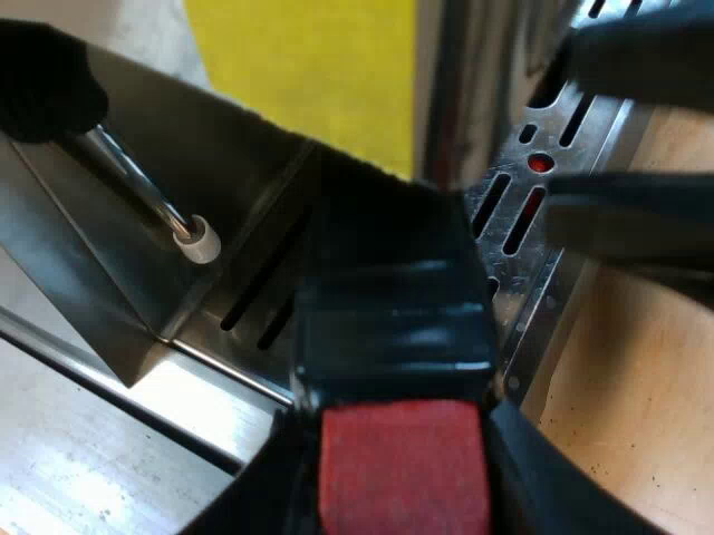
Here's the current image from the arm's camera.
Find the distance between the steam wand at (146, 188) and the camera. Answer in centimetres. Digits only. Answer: 20.3
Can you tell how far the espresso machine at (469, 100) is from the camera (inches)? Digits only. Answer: 2.5
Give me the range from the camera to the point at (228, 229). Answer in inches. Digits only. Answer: 10.2
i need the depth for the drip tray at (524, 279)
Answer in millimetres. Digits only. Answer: 260
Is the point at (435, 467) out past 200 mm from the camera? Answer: No
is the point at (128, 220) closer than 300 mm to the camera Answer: Yes
